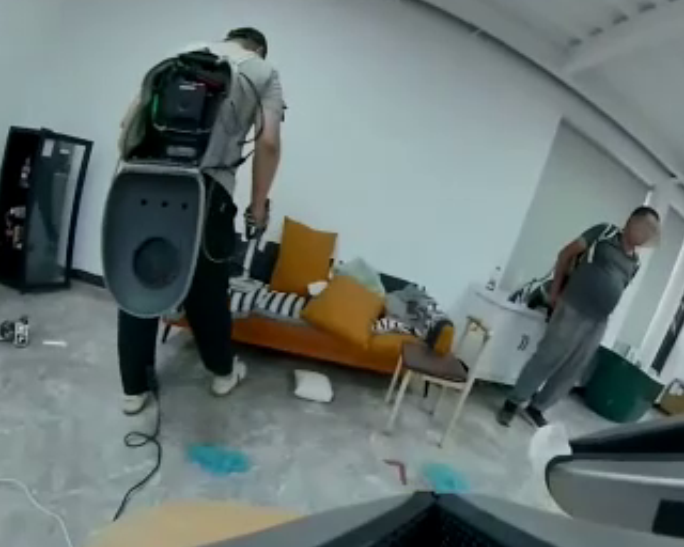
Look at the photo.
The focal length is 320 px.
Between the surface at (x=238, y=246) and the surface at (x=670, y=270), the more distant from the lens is the surface at (x=670, y=270).
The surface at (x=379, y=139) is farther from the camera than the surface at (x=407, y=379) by 0.88m.
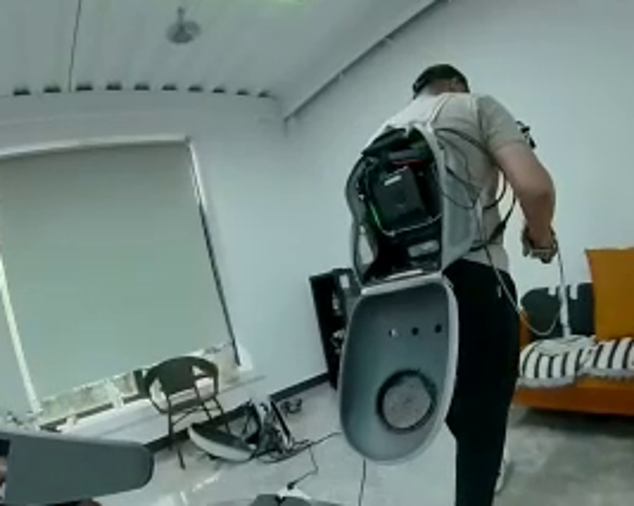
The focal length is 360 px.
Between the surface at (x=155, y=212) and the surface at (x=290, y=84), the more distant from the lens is the surface at (x=290, y=84).
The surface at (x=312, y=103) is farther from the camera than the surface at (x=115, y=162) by 0.62m.
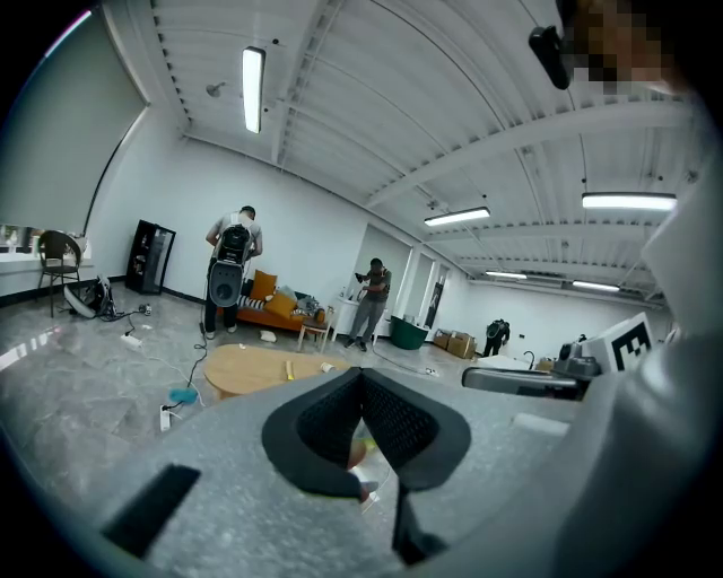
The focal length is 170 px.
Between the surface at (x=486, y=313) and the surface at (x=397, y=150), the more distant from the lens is the surface at (x=486, y=313).
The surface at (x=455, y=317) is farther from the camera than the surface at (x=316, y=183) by 2.67m.
